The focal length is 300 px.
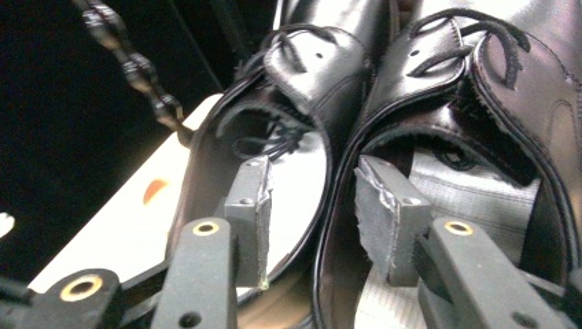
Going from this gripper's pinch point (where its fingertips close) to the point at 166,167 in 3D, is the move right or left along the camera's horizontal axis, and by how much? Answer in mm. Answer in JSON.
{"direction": "left", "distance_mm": 213}

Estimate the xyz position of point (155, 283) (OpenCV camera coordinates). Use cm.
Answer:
(-3.2, 2.9, 7.1)

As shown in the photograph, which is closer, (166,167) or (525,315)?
(525,315)

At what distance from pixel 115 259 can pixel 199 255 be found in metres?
0.41

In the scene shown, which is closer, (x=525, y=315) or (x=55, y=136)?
(x=525, y=315)

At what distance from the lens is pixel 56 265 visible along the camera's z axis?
1.386 feet

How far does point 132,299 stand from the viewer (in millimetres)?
66

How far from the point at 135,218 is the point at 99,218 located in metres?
0.07

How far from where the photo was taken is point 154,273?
0.07 m

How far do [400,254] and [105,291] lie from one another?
6.6 centimetres

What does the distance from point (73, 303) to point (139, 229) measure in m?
0.41

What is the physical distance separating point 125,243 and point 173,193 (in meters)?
0.09

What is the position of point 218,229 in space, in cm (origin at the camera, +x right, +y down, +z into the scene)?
(-1.8, 1.6, 7.4)

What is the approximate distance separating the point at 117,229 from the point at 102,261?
0.05 meters

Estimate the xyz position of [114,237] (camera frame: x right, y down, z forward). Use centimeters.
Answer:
(-25.0, 10.5, 42.3)

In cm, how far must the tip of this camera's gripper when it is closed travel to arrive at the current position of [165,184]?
40.9

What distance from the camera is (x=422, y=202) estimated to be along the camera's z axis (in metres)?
0.07

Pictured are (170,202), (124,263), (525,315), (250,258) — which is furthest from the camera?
(170,202)

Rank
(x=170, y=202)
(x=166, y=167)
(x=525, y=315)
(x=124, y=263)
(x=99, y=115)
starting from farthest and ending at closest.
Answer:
(x=99, y=115)
(x=166, y=167)
(x=170, y=202)
(x=124, y=263)
(x=525, y=315)

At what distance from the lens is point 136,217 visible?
17.19 inches

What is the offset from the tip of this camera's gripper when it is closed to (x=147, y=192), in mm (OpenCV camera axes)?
(-233, 38, 354)

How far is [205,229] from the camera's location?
0.08 meters

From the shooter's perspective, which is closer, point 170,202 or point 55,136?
point 170,202

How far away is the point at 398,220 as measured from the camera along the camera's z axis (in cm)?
7.1

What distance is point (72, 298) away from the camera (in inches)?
2.19

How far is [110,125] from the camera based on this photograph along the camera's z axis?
85.3 centimetres

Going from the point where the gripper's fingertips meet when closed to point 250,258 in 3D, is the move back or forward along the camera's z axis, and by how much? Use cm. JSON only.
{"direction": "back", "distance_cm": 3.2}
